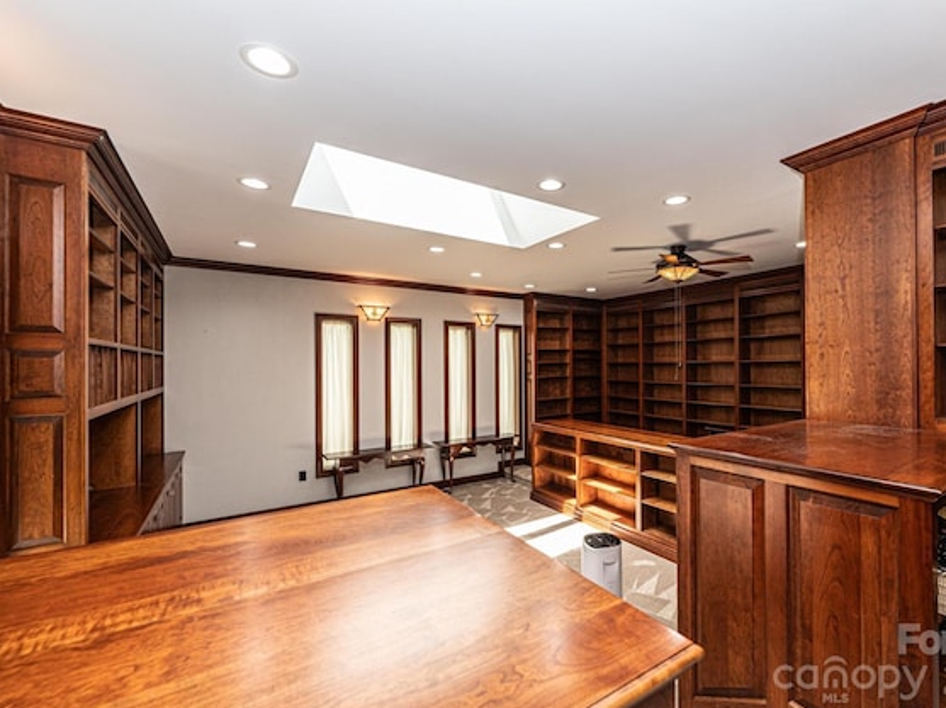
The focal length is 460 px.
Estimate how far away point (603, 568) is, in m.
2.447
